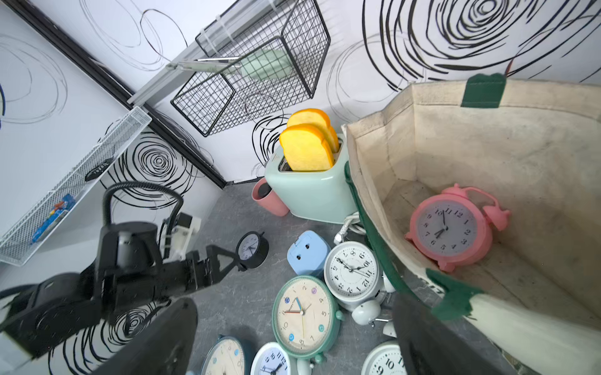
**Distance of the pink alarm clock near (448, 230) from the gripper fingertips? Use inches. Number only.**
14.2

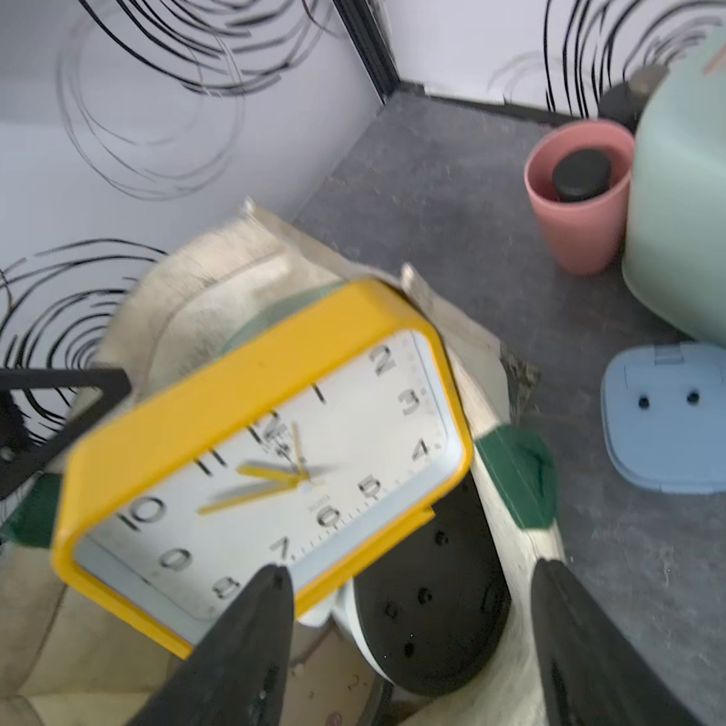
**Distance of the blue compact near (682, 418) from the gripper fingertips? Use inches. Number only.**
10.4

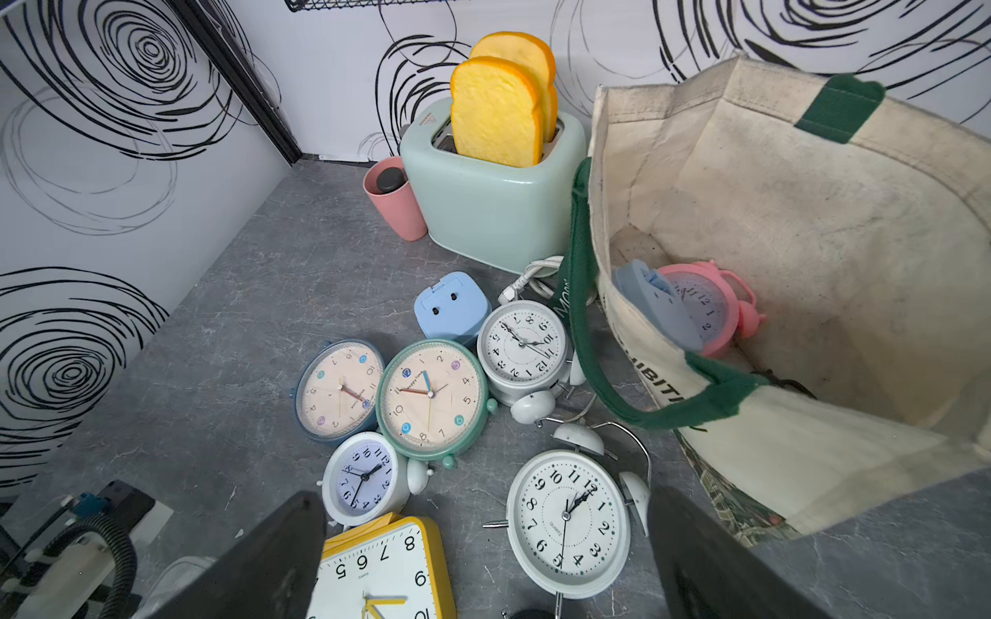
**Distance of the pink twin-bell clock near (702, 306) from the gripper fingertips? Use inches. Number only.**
14.5

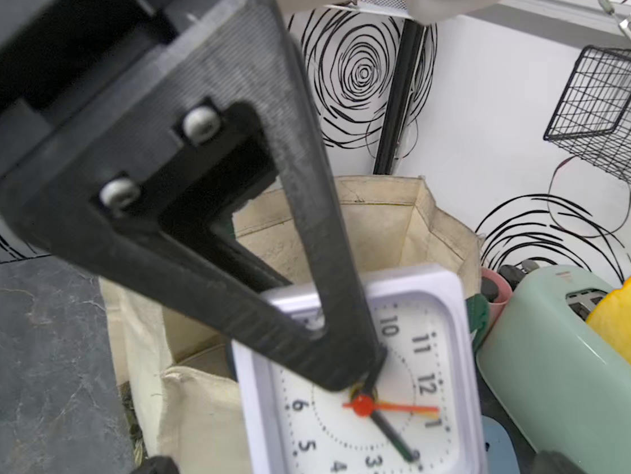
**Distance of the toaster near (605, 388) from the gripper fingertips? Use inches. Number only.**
14.6

